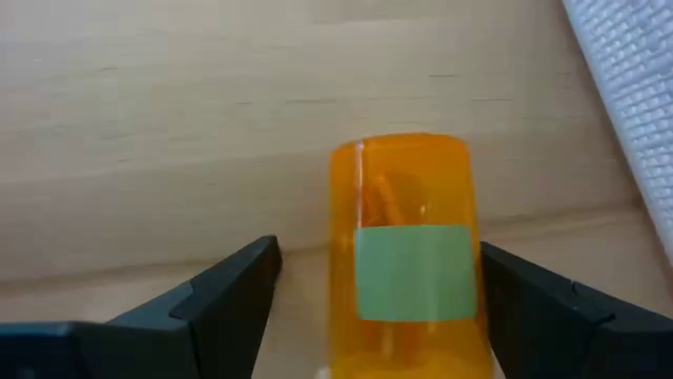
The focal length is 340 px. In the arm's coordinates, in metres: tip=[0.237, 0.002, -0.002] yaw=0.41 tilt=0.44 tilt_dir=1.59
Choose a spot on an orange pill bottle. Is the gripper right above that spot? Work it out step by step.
Orange pill bottle: pixel (405, 253)
Spot straight below the gripper: (370, 251)
Offset right in the image ≈ 0.002 m
Offset up in the image ≈ 0.004 m
Image right, in the arm's axes = (cos(yaw), sin(yaw)) = (cos(0.41), sin(0.41)) = (0.917, 0.399)
Image up, in the arm's axes = (-sin(yaw), cos(yaw)) = (-0.399, 0.917)
Move = offset right × image right + offset up × image up = 0.002 × (0.917, 0.399) + 0.004 × (-0.399, 0.917) = (0.000, 0.004) m
New position = tip + move = (0.237, 0.002) + (0.000, 0.004) = (0.237, 0.006) m
Distance to move = √(0.000² + 0.004²) = 0.004 m
Lined up (within 0.02 m)? 0.004 < 0.02, so yes
